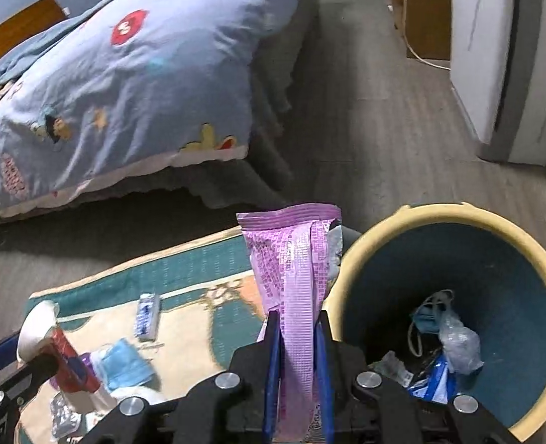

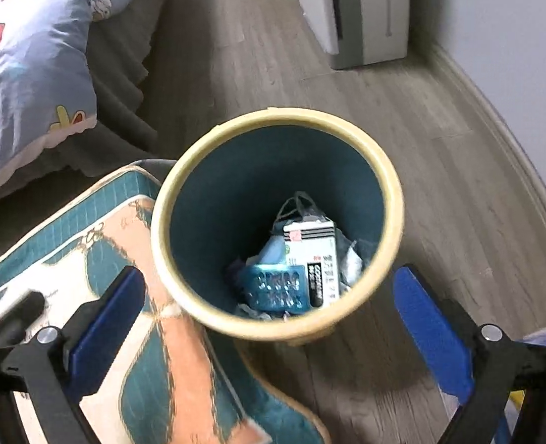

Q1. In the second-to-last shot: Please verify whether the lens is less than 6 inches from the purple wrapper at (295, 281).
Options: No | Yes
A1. Yes

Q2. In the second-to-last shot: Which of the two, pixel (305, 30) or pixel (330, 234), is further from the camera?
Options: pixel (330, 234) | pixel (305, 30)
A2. pixel (305, 30)

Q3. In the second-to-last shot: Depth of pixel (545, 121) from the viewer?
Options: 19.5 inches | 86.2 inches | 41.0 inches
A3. 19.5 inches

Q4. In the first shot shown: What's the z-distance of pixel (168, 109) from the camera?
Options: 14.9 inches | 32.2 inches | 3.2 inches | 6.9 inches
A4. 14.9 inches

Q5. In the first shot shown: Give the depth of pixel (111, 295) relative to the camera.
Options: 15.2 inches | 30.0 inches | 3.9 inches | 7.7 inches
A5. 15.2 inches

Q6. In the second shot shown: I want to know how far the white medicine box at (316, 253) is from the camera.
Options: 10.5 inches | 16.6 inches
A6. 16.6 inches

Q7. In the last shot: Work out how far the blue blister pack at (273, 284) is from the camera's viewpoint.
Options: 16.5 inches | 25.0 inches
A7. 16.5 inches

